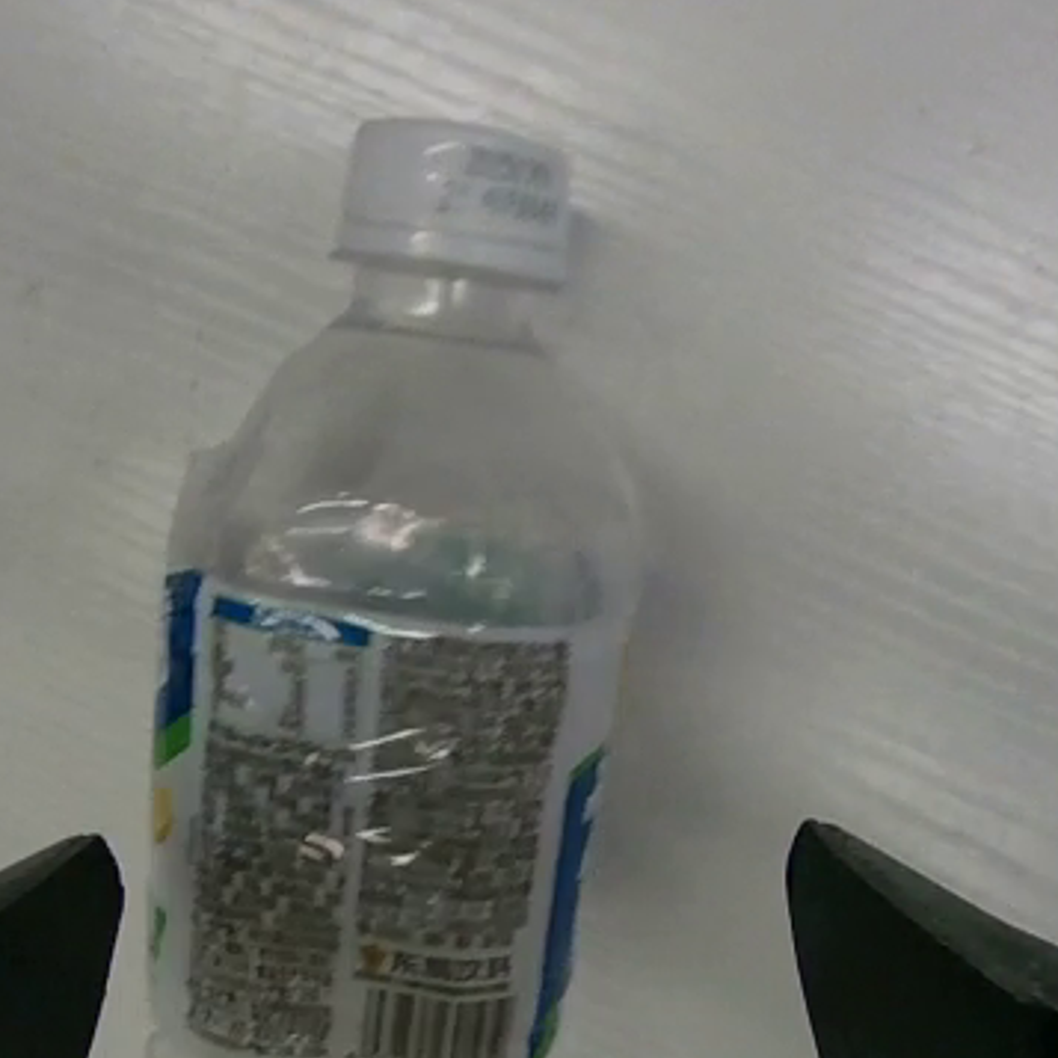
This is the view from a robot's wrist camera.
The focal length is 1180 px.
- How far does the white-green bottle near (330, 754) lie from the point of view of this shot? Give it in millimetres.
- ~149 millimetres
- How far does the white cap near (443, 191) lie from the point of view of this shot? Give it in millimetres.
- ~185 millimetres
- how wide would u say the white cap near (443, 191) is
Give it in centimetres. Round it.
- ~2 centimetres
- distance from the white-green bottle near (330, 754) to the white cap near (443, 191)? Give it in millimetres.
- ~96 millimetres
